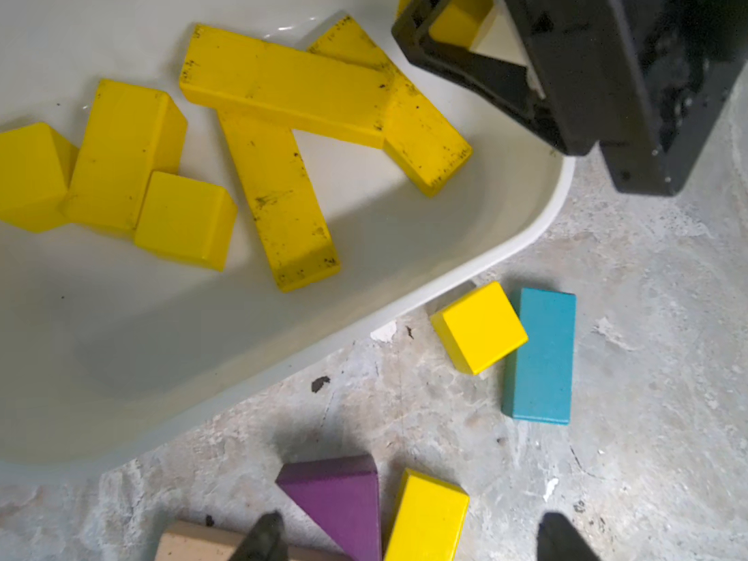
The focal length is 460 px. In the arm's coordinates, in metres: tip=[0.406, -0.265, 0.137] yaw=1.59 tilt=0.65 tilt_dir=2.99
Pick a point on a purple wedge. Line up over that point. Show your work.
Purple wedge: pixel (342, 504)
Where the gripper would land: (377, 431)
Error right in the image ~ -0.015 m
Error up in the image ~ -0.022 m
Image right, in the arm's axes = (cos(yaw), sin(yaw)) = (cos(1.59), sin(1.59)) = (-0.019, 1.000)
Image up, in the arm's axes = (-sin(yaw), cos(yaw)) = (-1.000, -0.019)
Move = error right * image right + error up * image up = -0.015 * (-0.019, 1.000) + (-0.022) * (-1.000, -0.019) = (0.022, -0.015) m
Target = tip + move = (0.406, -0.265) + (0.022, -0.015) = (0.428, -0.280) m
Length of the move = sqrt(0.022**2 + (-0.015)**2) = 0.027 m
Lined up already (within 0.02 m)? 0.027 >= 0.02, so no
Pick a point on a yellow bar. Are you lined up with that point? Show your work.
Yellow bar: pixel (421, 552)
Where the gripper would land: (377, 431)
Error right in the image ~ 0.019 m
Error up in the image ~ -0.046 m
Image right, in the arm's axes = (cos(yaw), sin(yaw)) = (cos(1.59), sin(1.59)) = (-0.019, 1.000)
Image up, in the arm's axes = (-sin(yaw), cos(yaw)) = (-1.000, -0.019)
Move = error right * image right + error up * image up = 0.019 * (-0.019, 1.000) + (-0.046) * (-1.000, -0.019) = (0.046, 0.020) m
Target = tip + move = (0.406, -0.265) + (0.046, 0.020) = (0.452, -0.245) m
Length of the move = sqrt(0.046**2 + 0.020**2) = 0.050 m
Lined up (within 0.02 m)? 0.050 >= 0.02, so no
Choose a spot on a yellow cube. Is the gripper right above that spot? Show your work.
Yellow cube: pixel (479, 327)
Where the gripper would land: (377, 431)
Error right in the image ~ 0.044 m
Error up in the image ~ 0.044 m
Image right, in the arm's axes = (cos(yaw), sin(yaw)) = (cos(1.59), sin(1.59)) = (-0.019, 1.000)
Image up, in the arm's axes = (-sin(yaw), cos(yaw)) = (-1.000, -0.019)
Move = error right * image right + error up * image up = 0.044 * (-0.019, 1.000) + 0.044 * (-1.000, -0.019) = (-0.045, 0.043) m
Target = tip + move = (0.406, -0.265) + (-0.045, 0.043) = (0.361, -0.222) m
Length of the move = sqrt((-0.045)**2 + 0.043**2) = 0.062 m
Lined up (within 0.02 m)? 0.062 >= 0.02, so no
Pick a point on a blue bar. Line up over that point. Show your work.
Blue bar: pixel (540, 354)
Where the gripper would land: (377, 431)
Error right in the image ~ 0.078 m
Error up in the image ~ 0.033 m
Image right, in the arm's axes = (cos(yaw), sin(yaw)) = (cos(1.59), sin(1.59)) = (-0.019, 1.000)
Image up, in the arm's axes = (-sin(yaw), cos(yaw)) = (-1.000, -0.019)
Move = error right * image right + error up * image up = 0.078 * (-0.019, 1.000) + 0.033 * (-1.000, -0.019) = (-0.034, 0.077) m
Target = tip + move = (0.406, -0.265) + (-0.034, 0.077) = (0.372, -0.188) m
Length of the move = sqrt((-0.034)**2 + 0.077**2) = 0.084 m
Lined up already (within 0.02 m)? 0.084 >= 0.02, so no
